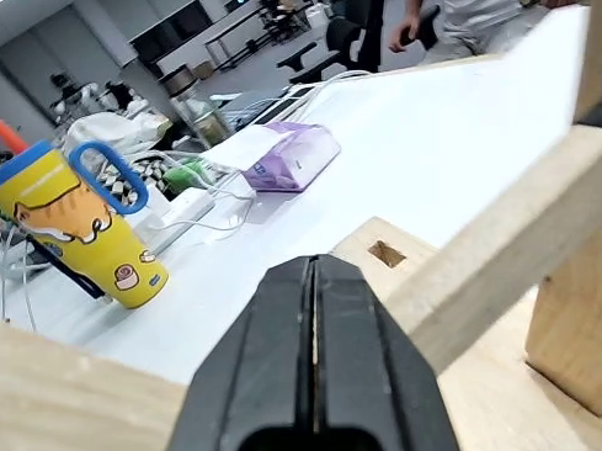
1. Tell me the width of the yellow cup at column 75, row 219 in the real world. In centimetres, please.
~13.0 cm
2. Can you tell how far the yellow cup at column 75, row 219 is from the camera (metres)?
~0.403 m
